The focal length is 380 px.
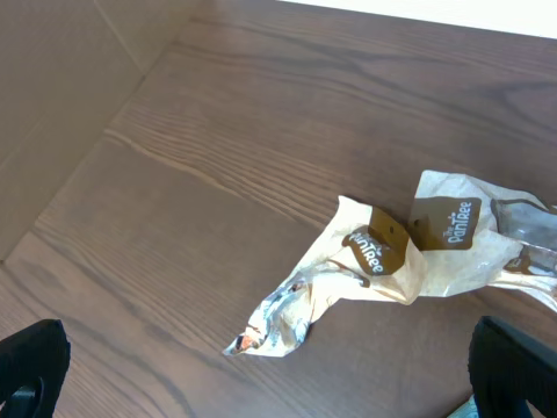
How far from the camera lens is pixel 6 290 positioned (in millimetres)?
511

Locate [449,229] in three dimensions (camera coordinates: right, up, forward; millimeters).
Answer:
(165, -20, 382)

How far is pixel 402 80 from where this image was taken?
0.517m

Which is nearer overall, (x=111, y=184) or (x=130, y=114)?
(x=111, y=184)

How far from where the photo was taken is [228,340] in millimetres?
417

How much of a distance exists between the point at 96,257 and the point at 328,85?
405 mm

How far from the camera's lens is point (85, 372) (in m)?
0.435

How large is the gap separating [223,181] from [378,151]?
20.4 cm

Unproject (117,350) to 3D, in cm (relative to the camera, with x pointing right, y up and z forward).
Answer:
(-19.5, -17.1, 43.9)

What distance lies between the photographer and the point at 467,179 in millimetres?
430

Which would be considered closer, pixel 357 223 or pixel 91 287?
pixel 357 223

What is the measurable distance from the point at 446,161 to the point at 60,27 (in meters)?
0.534

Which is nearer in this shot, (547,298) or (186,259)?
(547,298)

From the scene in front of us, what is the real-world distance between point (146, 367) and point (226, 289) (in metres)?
0.128

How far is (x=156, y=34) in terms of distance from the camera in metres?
0.632

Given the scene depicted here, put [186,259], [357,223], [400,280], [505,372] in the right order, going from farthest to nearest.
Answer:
[186,259] > [357,223] > [400,280] > [505,372]

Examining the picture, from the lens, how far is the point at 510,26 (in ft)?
1.663

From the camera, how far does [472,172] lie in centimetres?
44.2

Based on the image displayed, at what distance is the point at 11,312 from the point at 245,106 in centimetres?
44.6

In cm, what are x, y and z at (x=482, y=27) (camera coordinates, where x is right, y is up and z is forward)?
(27.0, 24.2, 52.5)

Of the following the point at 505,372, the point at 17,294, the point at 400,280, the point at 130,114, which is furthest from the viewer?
the point at 130,114

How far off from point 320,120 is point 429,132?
0.448 feet

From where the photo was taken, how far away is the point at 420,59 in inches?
20.66
